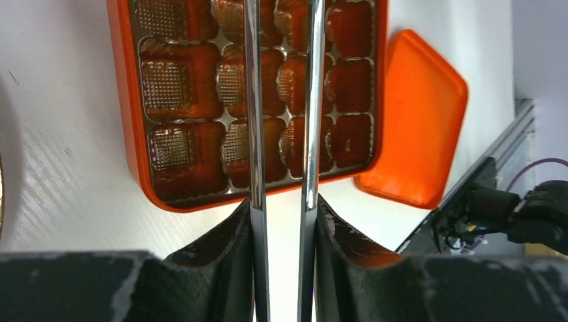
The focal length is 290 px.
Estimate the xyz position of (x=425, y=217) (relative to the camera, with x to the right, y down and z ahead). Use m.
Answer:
(0.197, 0.078, 0.413)

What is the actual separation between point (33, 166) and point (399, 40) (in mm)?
333

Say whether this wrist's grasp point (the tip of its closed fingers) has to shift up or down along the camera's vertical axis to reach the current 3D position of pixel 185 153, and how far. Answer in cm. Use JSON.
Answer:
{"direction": "up", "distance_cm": 2.3}

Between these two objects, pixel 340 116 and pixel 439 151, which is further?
pixel 439 151

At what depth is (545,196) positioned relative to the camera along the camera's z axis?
374 mm

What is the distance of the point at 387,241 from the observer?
14.45 inches

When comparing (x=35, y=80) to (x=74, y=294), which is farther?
(x=35, y=80)

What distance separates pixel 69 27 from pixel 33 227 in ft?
0.374

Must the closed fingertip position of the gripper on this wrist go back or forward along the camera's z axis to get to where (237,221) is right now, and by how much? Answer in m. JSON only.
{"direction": "back", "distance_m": 0.046}

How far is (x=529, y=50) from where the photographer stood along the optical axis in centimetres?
55.0

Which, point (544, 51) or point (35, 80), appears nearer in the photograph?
point (35, 80)

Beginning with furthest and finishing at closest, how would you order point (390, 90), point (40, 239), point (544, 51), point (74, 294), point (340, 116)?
1. point (544, 51)
2. point (390, 90)
3. point (340, 116)
4. point (40, 239)
5. point (74, 294)

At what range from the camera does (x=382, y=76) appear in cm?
23.2

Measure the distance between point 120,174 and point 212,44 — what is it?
0.100 m

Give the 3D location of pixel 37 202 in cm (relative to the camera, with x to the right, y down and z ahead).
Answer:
(-14.2, 2.3, 16.2)

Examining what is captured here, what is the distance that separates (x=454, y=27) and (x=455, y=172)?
209mm

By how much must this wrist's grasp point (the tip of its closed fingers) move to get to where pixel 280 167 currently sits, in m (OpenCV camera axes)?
(-0.003, -0.015, 0.048)

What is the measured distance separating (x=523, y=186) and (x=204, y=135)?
739 millimetres

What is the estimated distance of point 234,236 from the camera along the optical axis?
0.089 m

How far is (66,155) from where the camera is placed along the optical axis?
16.7 cm

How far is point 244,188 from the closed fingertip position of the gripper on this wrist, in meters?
0.038

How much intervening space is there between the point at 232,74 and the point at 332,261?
134mm

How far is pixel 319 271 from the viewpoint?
9.0 cm

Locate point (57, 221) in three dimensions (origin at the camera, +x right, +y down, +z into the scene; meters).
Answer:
(-0.136, 0.035, 0.169)

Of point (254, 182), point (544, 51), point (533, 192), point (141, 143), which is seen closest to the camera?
point (254, 182)

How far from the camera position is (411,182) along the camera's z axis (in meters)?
0.371

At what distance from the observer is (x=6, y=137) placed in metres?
0.151
